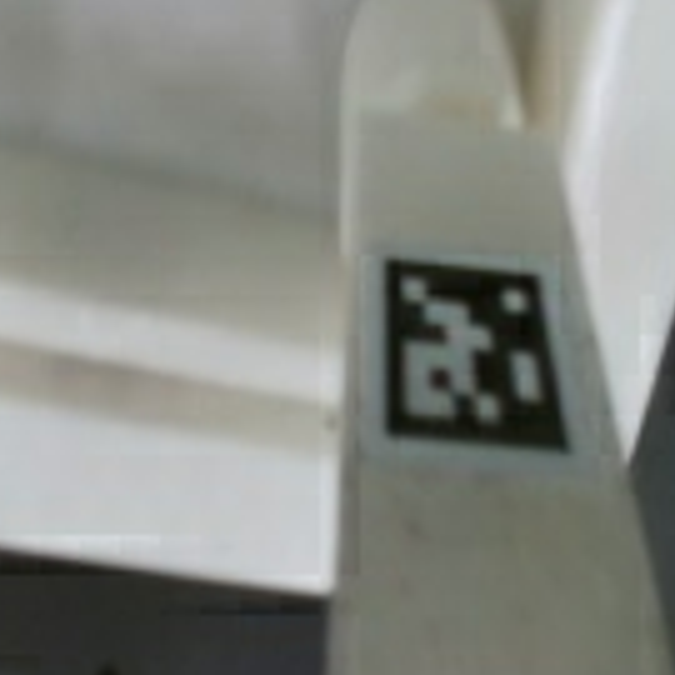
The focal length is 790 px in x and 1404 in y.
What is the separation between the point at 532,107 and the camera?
0.146 meters

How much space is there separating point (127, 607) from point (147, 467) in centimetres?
6.0

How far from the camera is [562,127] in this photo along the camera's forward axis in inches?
5.07

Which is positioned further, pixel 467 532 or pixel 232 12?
pixel 232 12

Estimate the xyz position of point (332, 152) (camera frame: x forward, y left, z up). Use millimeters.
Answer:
(159, 1, 21)

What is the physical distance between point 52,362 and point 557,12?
0.095 metres

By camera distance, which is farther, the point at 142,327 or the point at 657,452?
the point at 657,452

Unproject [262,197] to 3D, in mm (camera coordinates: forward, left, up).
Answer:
(161, 15, 16)

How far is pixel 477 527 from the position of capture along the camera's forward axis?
0.079 m

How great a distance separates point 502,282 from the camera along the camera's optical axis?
9.9 centimetres

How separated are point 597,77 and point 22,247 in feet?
0.322

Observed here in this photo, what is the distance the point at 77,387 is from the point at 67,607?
69mm

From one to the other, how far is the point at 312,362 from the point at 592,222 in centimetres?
5.1

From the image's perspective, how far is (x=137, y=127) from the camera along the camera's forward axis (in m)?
0.157

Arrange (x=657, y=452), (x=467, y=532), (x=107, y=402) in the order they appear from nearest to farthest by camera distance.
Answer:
(x=467, y=532) < (x=107, y=402) < (x=657, y=452)

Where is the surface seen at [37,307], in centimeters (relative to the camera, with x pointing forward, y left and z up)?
(13.9, 5.0, 0.3)

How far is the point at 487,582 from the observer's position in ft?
0.249

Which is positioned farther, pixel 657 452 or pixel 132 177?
pixel 657 452

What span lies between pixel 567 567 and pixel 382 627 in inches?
0.76

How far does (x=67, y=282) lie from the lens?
13.9cm

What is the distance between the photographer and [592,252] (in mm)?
135

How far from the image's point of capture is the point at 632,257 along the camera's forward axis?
0.135 meters

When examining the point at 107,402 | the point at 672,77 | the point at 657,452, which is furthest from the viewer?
the point at 657,452
